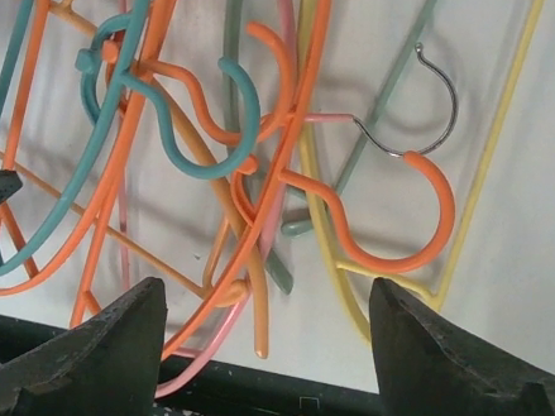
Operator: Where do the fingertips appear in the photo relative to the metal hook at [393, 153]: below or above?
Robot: below
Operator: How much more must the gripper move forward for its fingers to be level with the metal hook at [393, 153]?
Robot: 13.0 cm
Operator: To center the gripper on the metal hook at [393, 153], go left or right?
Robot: right
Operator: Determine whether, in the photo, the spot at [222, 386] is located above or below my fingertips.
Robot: below
